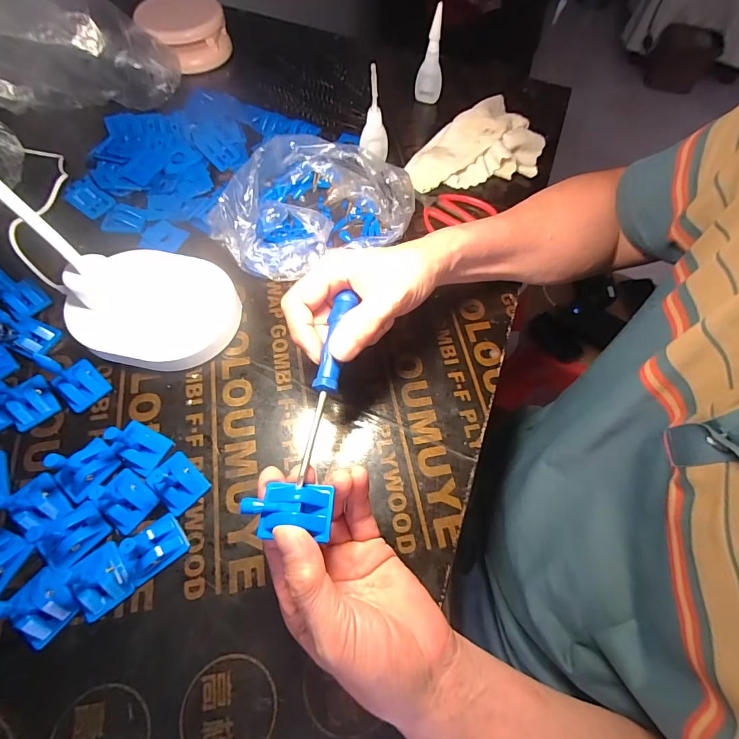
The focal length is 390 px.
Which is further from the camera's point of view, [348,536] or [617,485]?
[617,485]

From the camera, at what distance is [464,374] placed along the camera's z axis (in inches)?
14.93

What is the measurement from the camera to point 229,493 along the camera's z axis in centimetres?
32.4

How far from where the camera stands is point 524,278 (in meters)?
0.406

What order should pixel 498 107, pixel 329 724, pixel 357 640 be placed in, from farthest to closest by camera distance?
pixel 498 107 > pixel 329 724 > pixel 357 640

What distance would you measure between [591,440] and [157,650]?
36.4 centimetres

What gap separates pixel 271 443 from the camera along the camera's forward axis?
1.131 ft

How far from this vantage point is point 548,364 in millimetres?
805

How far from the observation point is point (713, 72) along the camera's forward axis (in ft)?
6.260

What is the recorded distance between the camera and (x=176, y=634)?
0.280 meters

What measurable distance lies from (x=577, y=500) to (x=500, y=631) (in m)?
0.202

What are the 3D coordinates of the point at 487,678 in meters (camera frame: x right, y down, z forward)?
(0.077, 0.202, 0.250)

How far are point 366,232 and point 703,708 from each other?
0.471 meters

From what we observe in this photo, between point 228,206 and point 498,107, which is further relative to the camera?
point 498,107

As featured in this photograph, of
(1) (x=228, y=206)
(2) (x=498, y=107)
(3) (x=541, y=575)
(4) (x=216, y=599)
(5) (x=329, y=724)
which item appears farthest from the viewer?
(2) (x=498, y=107)

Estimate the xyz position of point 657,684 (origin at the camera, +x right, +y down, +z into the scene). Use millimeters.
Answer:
(192, 210, 253)

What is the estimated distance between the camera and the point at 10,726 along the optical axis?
0.257m

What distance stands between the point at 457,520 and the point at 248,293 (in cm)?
30.5

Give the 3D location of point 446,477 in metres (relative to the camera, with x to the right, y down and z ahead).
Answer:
(0.067, 0.094, 0.334)

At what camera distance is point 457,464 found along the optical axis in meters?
0.340

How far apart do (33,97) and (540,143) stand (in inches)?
25.39

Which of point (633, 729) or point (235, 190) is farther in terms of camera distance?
point (235, 190)

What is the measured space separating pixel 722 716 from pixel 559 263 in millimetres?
354
